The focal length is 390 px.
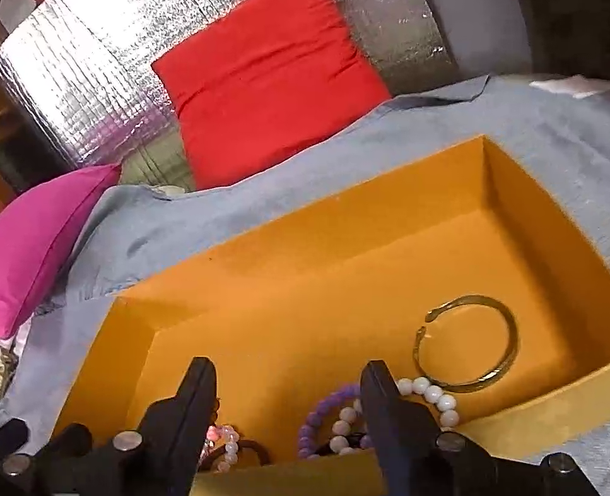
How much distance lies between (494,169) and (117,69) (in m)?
0.869

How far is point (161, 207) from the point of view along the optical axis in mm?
612

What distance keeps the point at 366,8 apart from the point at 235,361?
2.494ft

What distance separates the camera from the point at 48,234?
51.6 centimetres

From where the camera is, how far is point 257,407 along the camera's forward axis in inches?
9.77

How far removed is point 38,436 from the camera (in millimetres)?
345

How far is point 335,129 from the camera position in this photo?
0.636 meters

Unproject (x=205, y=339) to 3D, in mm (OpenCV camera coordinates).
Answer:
(-90, 82, 336)

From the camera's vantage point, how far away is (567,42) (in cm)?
64.7

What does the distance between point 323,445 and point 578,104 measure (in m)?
0.399

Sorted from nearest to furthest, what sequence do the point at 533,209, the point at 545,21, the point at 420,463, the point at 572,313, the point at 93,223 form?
1. the point at 420,463
2. the point at 572,313
3. the point at 533,209
4. the point at 93,223
5. the point at 545,21

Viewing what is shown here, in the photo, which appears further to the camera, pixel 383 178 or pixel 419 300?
pixel 383 178

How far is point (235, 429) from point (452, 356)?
5.88 inches

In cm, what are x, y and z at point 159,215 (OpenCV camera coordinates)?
(-23.2, -5.4, 58.9)

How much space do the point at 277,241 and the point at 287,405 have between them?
13.2cm

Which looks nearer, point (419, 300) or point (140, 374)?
point (419, 300)

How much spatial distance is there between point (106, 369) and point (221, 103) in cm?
55.8

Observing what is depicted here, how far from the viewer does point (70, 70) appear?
76.4 cm

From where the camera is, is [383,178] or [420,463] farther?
[383,178]

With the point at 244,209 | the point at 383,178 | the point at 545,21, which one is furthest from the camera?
the point at 545,21

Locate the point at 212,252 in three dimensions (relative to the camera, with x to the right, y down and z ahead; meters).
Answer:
(-0.078, 0.003, 0.322)

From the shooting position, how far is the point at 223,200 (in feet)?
1.867

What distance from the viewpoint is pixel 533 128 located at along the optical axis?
31.9 cm
